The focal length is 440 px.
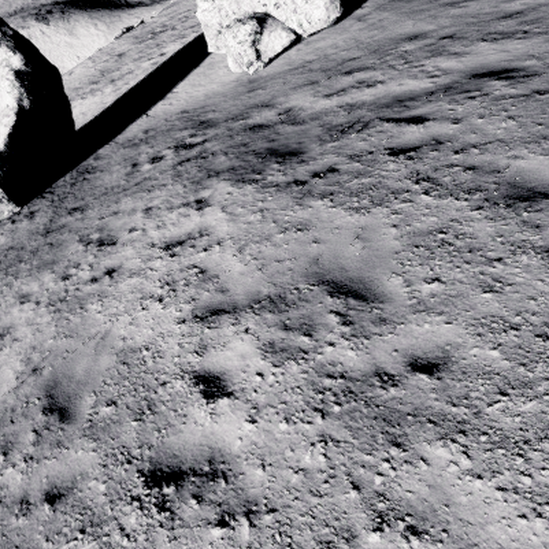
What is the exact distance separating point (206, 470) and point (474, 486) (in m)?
2.36

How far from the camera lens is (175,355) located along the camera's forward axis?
5604 mm

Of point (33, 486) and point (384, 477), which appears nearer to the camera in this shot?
point (384, 477)

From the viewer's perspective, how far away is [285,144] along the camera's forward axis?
8966 millimetres

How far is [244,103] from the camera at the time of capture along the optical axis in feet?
42.8

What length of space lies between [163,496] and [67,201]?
1117 cm

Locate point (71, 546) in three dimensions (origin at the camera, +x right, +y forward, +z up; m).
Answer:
(-1.95, 4.17, -2.61)

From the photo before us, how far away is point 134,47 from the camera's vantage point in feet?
119

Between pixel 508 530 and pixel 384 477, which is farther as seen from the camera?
pixel 384 477

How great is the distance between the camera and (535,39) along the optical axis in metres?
8.68

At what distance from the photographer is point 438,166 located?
257 inches

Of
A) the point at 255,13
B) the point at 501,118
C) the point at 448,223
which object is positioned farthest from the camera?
the point at 255,13

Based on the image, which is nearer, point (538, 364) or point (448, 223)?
point (538, 364)

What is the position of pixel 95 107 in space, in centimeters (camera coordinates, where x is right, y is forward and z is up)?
(-1085, 2592, 1009)

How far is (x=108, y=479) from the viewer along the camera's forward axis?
4596 millimetres

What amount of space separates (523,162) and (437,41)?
5914mm

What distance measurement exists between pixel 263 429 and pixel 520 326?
2649 mm

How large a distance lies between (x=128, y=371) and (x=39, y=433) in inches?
52.1

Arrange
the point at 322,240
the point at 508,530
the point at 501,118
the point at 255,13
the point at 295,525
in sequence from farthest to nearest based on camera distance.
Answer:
1. the point at 255,13
2. the point at 501,118
3. the point at 322,240
4. the point at 295,525
5. the point at 508,530

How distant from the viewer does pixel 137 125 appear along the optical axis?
1716 centimetres

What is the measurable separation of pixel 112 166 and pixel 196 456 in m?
11.9

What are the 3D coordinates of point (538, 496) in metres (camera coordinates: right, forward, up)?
(1.90, 3.25, -1.60)

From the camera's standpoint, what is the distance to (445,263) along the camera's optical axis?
5.12m
